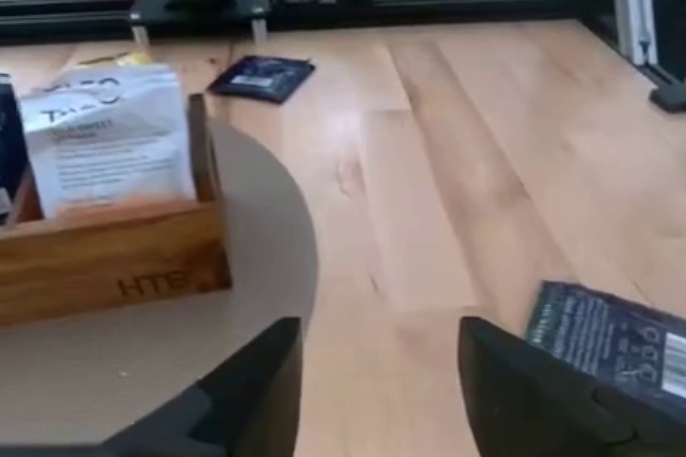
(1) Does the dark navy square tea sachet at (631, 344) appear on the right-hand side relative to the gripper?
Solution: yes
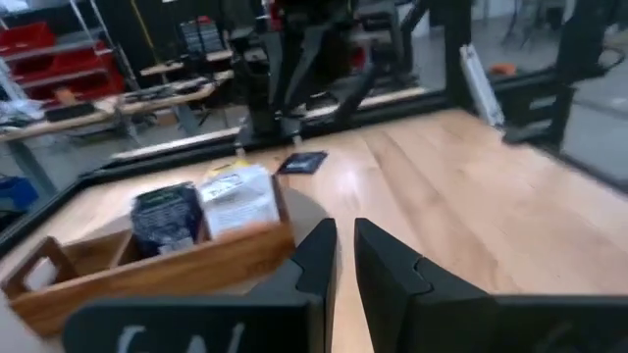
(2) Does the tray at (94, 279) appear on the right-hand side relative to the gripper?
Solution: no
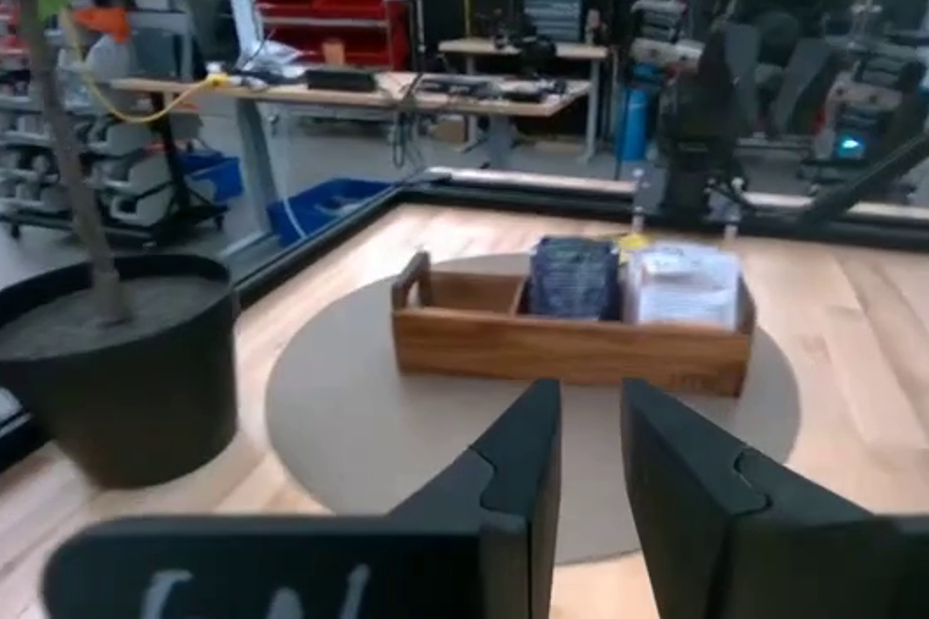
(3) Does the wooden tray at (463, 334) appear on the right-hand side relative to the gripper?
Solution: no
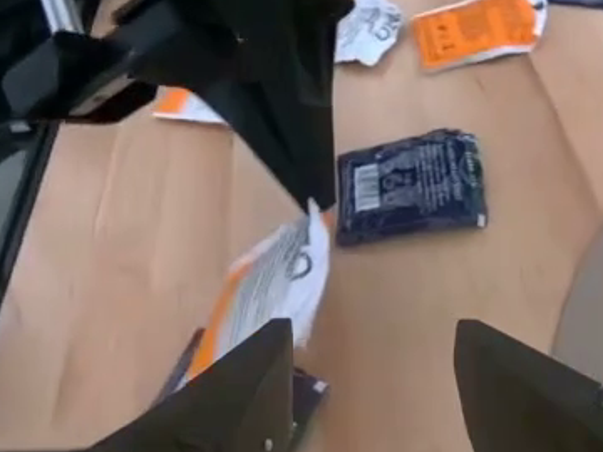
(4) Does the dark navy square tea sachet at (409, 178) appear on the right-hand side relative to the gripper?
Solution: yes
